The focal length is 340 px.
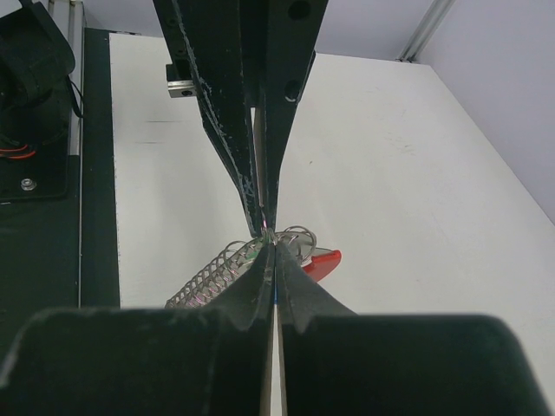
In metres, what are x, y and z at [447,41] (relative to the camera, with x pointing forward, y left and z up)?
(0.755, -0.382, 0.386)

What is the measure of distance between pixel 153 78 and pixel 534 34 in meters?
0.655

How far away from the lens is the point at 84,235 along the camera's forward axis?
0.359 meters

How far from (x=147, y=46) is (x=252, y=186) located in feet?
1.706

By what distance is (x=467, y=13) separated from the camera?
0.704 meters

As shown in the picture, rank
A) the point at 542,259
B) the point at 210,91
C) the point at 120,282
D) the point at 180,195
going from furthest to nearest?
1. the point at 542,259
2. the point at 180,195
3. the point at 120,282
4. the point at 210,91

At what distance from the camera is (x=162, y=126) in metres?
0.470

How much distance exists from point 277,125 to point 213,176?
30.7 cm

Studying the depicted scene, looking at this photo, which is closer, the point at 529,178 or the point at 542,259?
the point at 542,259

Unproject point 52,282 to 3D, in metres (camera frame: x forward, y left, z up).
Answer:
(0.319, 0.215, -0.067)

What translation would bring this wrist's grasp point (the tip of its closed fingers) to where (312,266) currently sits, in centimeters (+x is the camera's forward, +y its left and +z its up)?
(6.6, -2.3, -1.7)

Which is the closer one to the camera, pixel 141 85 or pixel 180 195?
pixel 180 195

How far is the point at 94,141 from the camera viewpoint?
0.430 meters

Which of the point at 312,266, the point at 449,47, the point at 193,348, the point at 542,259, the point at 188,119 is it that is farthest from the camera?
the point at 449,47

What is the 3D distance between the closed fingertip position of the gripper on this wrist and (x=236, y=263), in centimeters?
5.1

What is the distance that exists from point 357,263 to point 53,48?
40.0 cm

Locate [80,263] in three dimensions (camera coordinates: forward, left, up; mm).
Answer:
(340, 201, -51)

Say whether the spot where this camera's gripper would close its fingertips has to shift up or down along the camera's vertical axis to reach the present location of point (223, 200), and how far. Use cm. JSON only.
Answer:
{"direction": "up", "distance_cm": 3.3}

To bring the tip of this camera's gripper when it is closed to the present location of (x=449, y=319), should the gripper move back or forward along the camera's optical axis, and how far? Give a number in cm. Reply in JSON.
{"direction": "back", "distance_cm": 11.6}

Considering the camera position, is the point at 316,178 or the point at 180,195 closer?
the point at 180,195

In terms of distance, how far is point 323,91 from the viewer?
627 mm

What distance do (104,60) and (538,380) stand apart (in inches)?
29.26

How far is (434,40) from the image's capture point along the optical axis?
0.789m

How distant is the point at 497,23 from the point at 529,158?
270 millimetres

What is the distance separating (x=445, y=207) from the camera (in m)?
0.538

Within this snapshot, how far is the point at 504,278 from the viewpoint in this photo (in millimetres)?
487

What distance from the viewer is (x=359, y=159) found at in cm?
54.5
